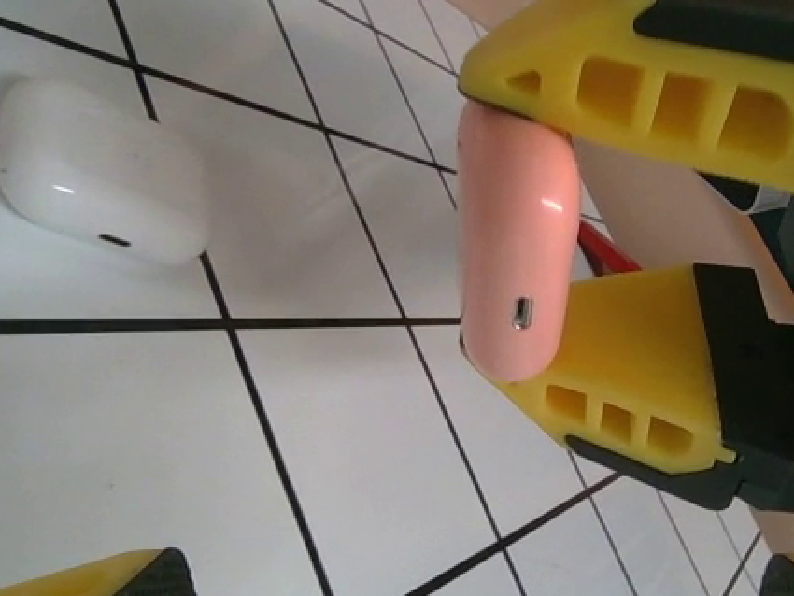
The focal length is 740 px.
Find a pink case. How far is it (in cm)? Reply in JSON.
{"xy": [520, 184], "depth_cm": 12.6}
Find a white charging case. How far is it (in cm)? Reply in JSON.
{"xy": [101, 174], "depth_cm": 19.2}
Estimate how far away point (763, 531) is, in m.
0.662
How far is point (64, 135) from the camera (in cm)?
18.8
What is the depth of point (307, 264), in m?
0.281
